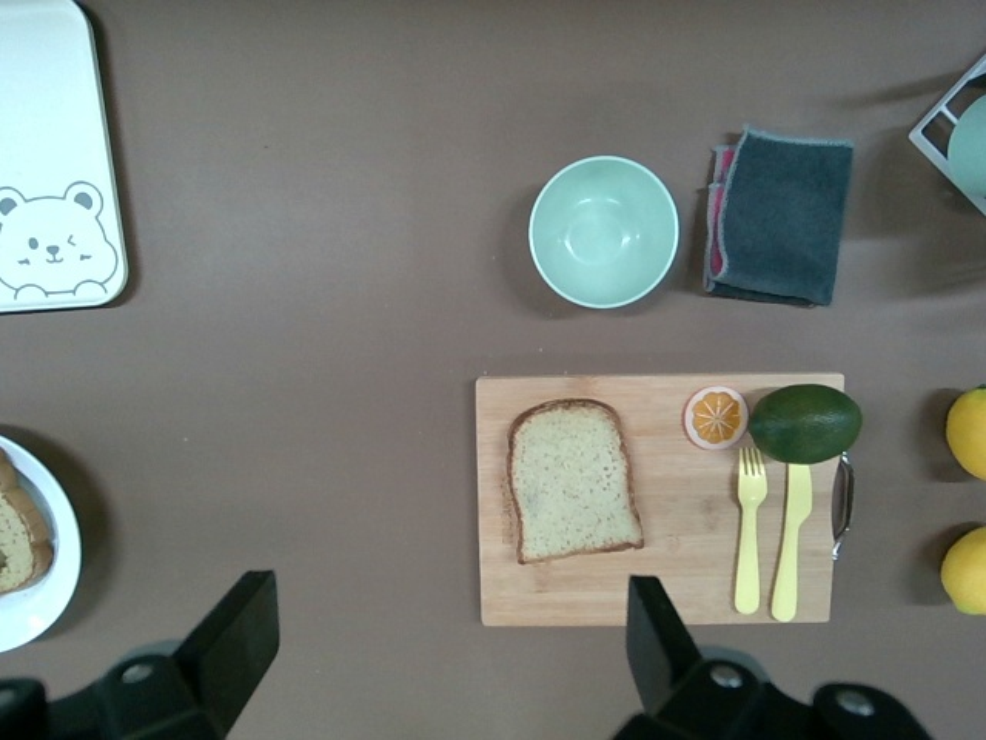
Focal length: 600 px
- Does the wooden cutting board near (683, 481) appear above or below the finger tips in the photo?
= above
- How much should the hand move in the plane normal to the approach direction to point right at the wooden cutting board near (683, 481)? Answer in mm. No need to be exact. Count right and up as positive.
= (184, -83)
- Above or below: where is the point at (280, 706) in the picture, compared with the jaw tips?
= below
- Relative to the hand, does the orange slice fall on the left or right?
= right
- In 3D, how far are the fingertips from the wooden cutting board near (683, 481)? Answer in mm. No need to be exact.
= 421
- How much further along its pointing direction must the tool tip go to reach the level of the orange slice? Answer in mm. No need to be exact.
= 363
